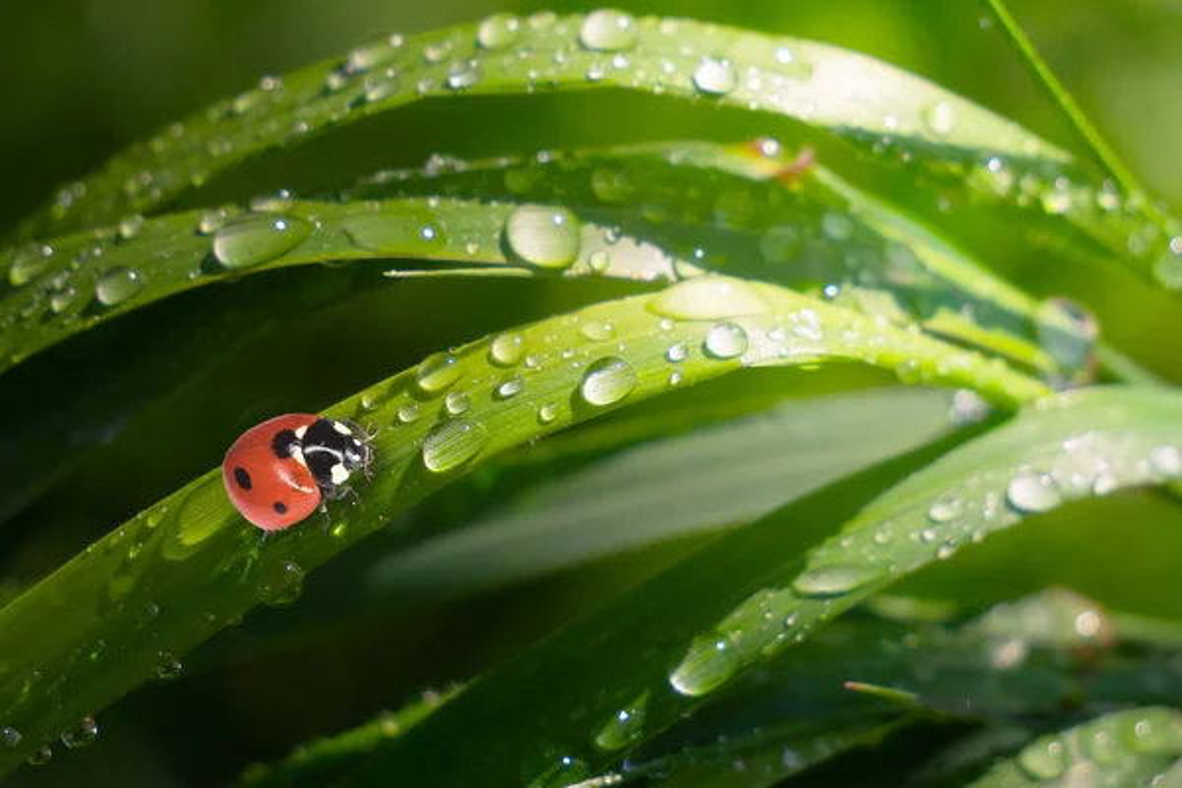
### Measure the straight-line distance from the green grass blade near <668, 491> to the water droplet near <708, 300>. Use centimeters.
2.3 cm

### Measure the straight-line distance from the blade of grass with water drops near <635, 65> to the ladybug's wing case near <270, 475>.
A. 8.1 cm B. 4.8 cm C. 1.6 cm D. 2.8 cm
D

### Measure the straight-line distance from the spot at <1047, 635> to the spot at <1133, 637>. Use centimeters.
0.7 cm

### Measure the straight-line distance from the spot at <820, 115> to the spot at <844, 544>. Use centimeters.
2.2 cm

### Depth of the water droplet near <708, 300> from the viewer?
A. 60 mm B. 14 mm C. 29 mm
A

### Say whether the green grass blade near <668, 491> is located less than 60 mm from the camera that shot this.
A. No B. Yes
A

